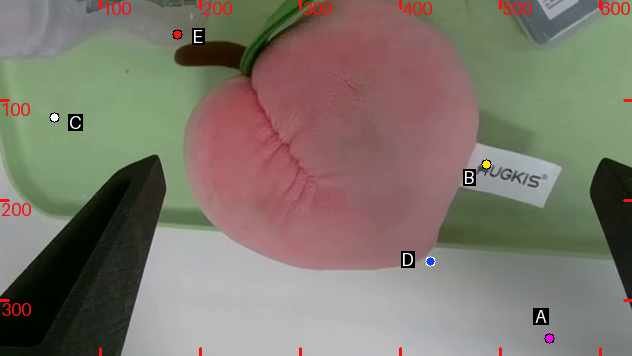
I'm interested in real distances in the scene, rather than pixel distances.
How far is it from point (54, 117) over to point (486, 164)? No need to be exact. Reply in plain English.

About 10 inches, straight-line.

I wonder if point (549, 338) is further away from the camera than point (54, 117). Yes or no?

no

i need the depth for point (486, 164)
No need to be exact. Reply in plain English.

That's 11 inches.

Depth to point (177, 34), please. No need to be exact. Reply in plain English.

Maybe 11 inches.

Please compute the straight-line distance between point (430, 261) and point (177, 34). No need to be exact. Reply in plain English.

About 7 inches, straight-line.

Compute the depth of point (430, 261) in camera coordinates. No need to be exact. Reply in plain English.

Estimated at 12 inches.

